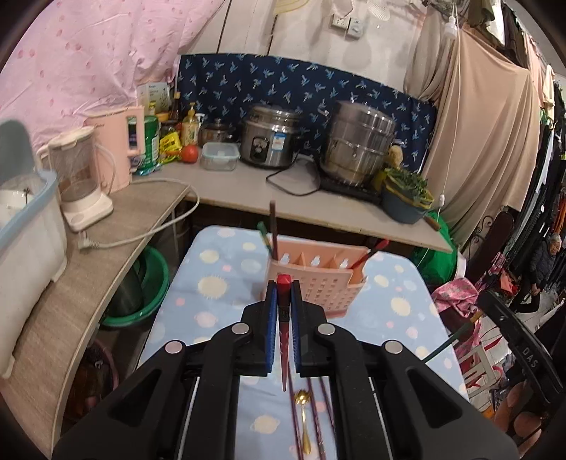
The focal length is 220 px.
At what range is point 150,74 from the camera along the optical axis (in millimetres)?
674

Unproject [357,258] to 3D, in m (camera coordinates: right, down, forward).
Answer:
(0.143, 0.055, 0.406)

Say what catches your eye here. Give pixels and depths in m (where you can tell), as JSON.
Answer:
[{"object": "dark chopstick", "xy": [273, 226]}, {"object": "gold spoon", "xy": [303, 400], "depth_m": 0.267}, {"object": "rice cooker", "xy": [271, 140], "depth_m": 0.809}, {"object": "dotted blue tabletop", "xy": [219, 283], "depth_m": 0.442}, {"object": "red chopstick", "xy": [371, 253], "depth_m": 0.318}, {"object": "pink utensil caddy", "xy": [318, 280], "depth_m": 0.345}]

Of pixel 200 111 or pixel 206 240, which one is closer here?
pixel 206 240

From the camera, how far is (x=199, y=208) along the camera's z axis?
758mm

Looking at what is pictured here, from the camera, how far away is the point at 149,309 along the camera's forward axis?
0.49 metres

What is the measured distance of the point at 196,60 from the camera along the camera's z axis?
81.4 cm

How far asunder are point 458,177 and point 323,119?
87.6cm

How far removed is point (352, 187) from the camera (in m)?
0.84

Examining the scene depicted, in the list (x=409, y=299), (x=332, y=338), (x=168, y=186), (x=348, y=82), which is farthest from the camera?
(x=348, y=82)

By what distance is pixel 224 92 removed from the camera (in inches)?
37.27

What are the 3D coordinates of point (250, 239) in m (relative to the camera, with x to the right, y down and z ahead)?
(-0.089, 0.025, 0.585)

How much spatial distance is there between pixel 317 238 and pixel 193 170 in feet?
1.77

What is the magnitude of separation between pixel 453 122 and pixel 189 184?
127.7 cm

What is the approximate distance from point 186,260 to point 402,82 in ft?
4.62

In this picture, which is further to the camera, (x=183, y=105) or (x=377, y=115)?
(x=183, y=105)

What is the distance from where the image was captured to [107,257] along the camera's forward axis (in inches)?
12.95

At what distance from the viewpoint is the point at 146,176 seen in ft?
2.17
